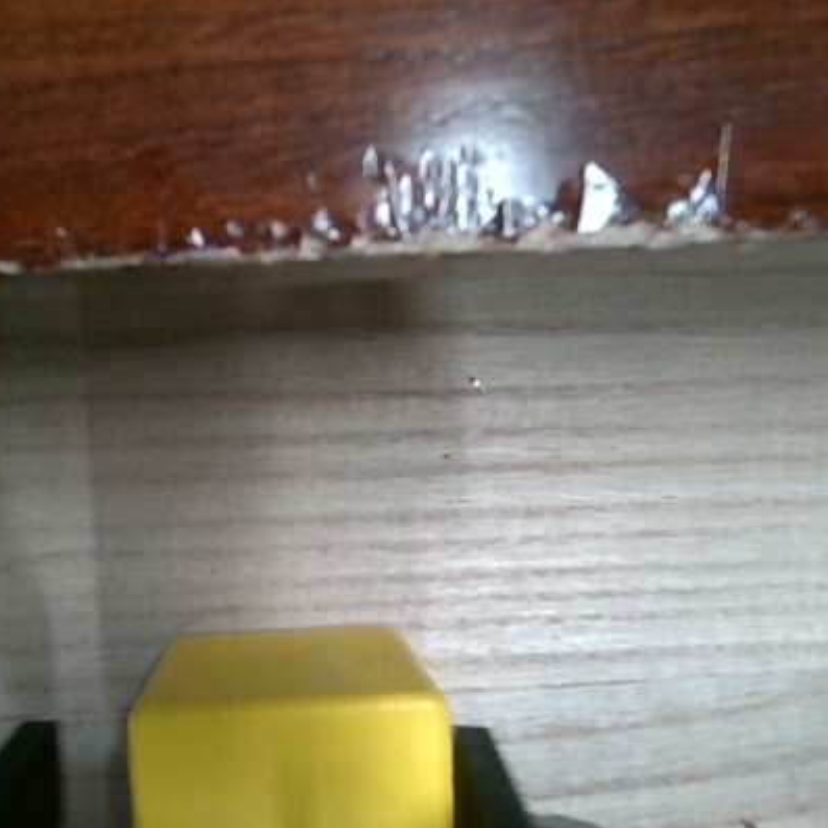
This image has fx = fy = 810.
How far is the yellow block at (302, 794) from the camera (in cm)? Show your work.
Physical size ≈ 4.9 cm
Edges: (133, 797), (452, 793)
Size in the image = √((452 − 133)² + (797 − 793)²) = 319 px
Depth = focal length × physical size ÷ size in the image = 810 × 4.9 ÷ 319 = 12.4 cm
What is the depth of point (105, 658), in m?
0.168
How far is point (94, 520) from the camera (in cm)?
16.7
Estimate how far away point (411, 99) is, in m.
0.085
